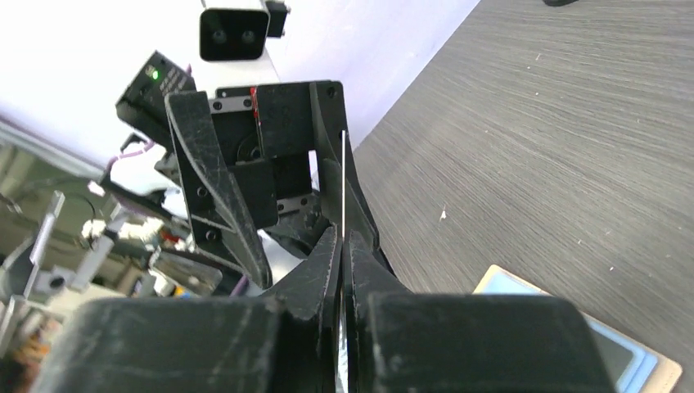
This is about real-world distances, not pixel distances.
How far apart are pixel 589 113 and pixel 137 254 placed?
1429 mm

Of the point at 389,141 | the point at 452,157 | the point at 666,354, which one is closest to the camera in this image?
the point at 666,354

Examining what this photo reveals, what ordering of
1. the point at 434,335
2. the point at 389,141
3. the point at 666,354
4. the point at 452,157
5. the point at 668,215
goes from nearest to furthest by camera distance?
the point at 434,335, the point at 666,354, the point at 668,215, the point at 452,157, the point at 389,141

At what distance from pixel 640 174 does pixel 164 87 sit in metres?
0.40

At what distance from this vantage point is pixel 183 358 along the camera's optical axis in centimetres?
3.1

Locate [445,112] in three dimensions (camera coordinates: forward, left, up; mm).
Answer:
(559, -153, 135)

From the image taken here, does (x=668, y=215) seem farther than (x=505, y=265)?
No

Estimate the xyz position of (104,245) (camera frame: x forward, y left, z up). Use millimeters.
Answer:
(714, 498, -97)

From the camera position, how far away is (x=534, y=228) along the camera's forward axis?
349 mm

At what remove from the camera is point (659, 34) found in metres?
0.35

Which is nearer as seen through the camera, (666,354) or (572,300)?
(666,354)

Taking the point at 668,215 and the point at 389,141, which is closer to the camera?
the point at 668,215

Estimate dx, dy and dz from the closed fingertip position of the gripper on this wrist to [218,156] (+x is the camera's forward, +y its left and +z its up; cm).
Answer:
(5.4, 7.2, 4.0)

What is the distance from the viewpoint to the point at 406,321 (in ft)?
0.11

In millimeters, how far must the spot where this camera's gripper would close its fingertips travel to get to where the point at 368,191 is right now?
471

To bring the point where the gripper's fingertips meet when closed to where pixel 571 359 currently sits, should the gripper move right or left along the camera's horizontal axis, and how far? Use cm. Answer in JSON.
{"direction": "right", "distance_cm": 2.2}

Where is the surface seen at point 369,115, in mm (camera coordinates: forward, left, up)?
(772, -45, 180)

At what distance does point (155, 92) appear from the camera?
0.26 m

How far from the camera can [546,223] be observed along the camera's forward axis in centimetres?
34.3

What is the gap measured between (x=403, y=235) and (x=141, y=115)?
344mm

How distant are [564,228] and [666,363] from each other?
12.6 centimetres

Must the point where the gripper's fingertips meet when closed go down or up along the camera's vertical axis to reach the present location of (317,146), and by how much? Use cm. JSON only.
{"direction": "up", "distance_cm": 5.3}

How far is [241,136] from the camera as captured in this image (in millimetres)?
242

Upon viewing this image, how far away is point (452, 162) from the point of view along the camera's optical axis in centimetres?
48.9

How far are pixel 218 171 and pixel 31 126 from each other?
0.68m

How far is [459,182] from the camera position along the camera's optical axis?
460 mm

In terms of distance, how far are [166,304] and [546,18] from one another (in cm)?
60.1
